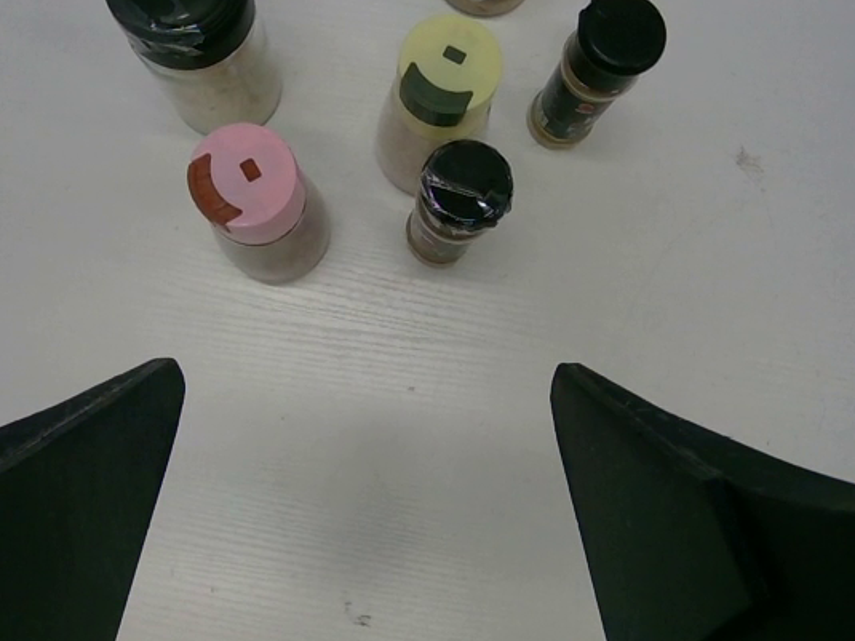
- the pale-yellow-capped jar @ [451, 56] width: 45 millimetres.
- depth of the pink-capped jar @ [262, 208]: 261 millimetres.
